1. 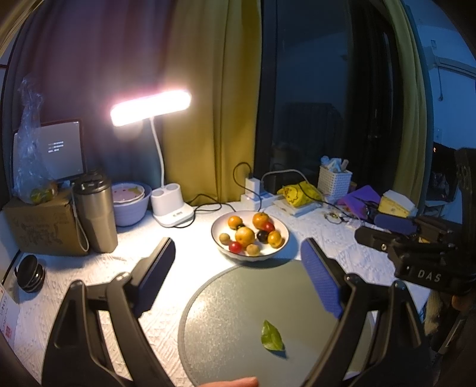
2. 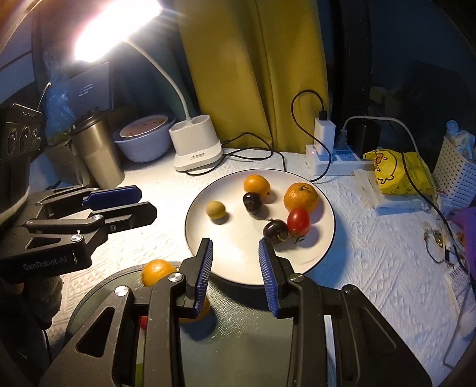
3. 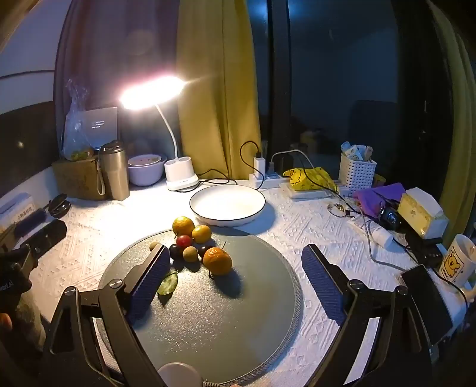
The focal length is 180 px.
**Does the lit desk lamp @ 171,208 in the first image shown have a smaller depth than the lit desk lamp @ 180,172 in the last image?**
yes

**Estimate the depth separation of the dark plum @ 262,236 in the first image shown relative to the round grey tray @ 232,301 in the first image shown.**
about 5.3 inches

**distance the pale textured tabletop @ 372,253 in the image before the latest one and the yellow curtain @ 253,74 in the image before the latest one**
about 12.5 inches

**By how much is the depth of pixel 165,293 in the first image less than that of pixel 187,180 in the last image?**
12.1 inches

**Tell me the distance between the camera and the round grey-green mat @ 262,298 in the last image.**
about 8.7 inches

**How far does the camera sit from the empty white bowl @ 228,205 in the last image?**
about 17.7 inches

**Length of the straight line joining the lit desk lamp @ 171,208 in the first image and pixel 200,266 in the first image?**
about 8.3 inches

